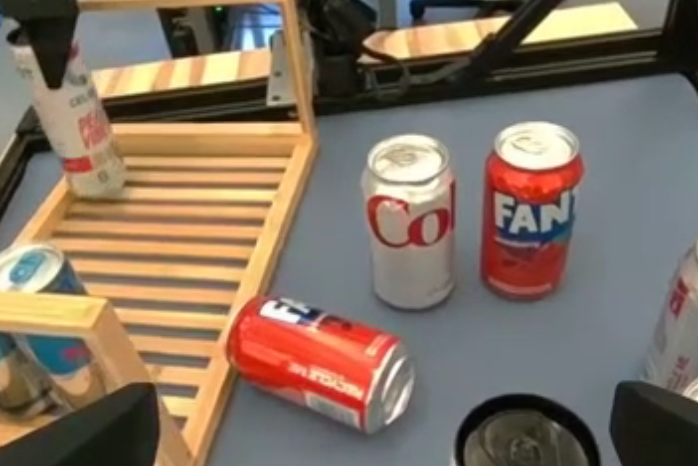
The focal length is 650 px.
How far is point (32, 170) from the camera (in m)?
0.668
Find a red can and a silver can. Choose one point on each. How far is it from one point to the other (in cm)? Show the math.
Red can: pixel (533, 166), depth: about 41.2 cm
Silver can: pixel (406, 182), depth: about 41.8 cm
Gap in the image plane: about 8.1 cm
Depth gap = 41.8 - 41.2 = 0.6 cm
Distance = sqrt(gap in the image plane^2 + depth gap^2) = sqrt(8.1^2 + 0.6^2) = 8.1 cm
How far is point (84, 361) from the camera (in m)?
0.382
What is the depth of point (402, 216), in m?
0.425
